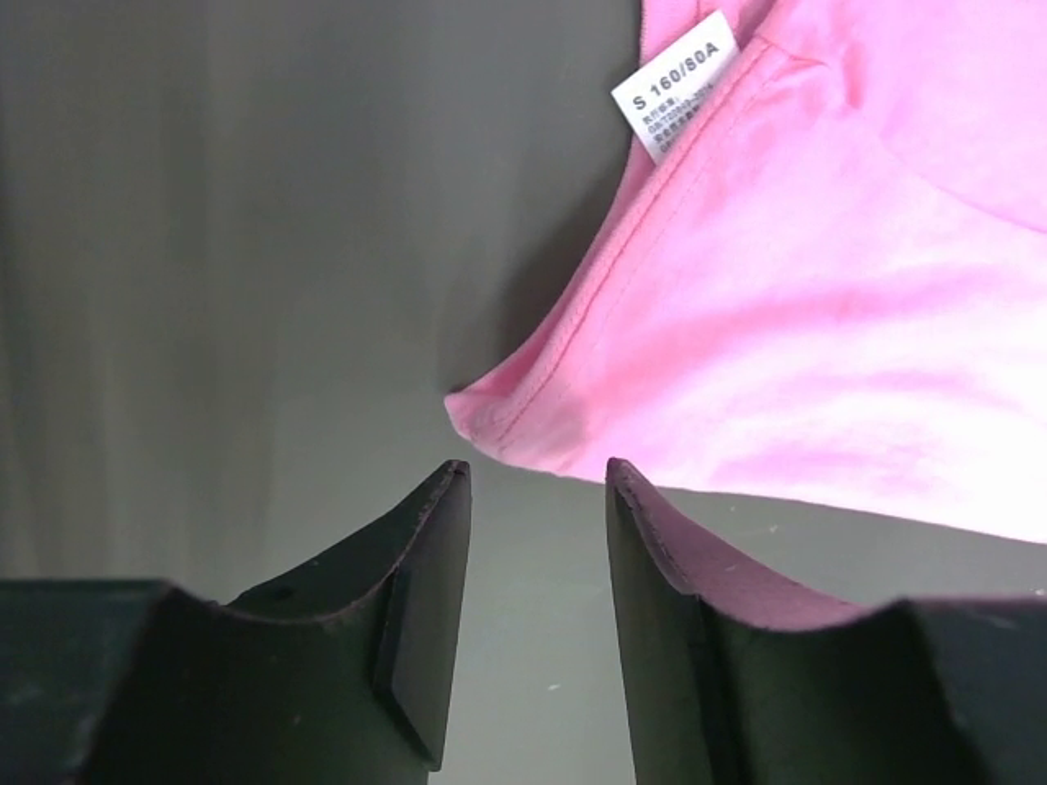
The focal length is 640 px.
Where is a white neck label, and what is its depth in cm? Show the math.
Location: (687, 85)
Edge pixels: (632, 128), (738, 46)
Apparent size = √((738 - 632)² + (128 - 46)²) = 134 px
True size ≈ 3.1 cm
Distance from the camera = focal length × true size / apparent size = 640 × 3.1 / 134 = 14.8 cm
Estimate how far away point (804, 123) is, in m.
0.159
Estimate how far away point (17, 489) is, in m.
0.162
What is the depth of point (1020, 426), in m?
0.211
